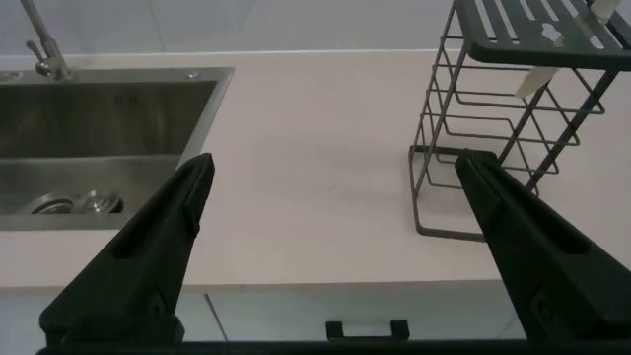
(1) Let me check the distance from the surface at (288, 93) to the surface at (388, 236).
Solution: 33.8 cm.
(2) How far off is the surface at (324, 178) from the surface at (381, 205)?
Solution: 7.9 cm.
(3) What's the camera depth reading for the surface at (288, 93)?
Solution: 57.6 cm.
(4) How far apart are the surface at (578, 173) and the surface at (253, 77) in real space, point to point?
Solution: 53.9 cm.
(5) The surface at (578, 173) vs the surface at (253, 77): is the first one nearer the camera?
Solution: Yes.
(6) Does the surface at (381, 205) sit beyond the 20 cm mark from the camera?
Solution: Yes.
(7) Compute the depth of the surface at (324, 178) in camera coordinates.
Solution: 41.3 cm.
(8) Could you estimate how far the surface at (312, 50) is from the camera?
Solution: 72.7 cm.
